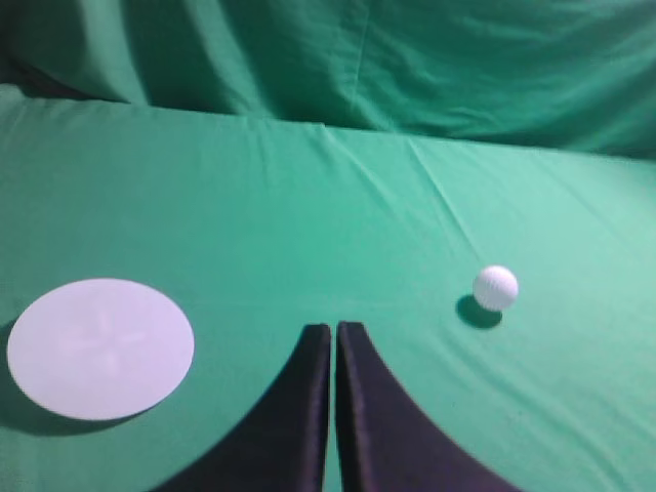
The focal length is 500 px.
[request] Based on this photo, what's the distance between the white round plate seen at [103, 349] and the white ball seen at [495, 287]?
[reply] 32.7 cm
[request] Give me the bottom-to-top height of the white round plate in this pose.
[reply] 1.6 cm
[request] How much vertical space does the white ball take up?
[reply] 3.8 cm
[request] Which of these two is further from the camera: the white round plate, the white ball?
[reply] The white ball
